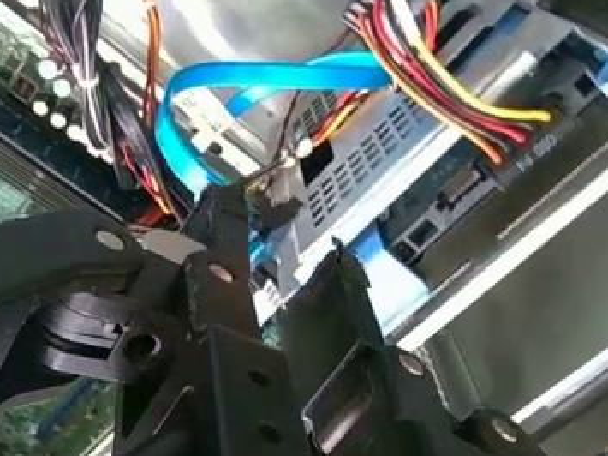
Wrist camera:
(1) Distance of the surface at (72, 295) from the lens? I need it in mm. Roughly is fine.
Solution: 95
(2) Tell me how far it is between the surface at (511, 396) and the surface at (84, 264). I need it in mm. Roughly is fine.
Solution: 202
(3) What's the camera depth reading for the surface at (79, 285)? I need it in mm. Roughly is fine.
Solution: 95
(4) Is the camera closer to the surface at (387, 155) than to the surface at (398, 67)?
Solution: no
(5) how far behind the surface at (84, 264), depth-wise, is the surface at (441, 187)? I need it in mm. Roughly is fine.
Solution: 102
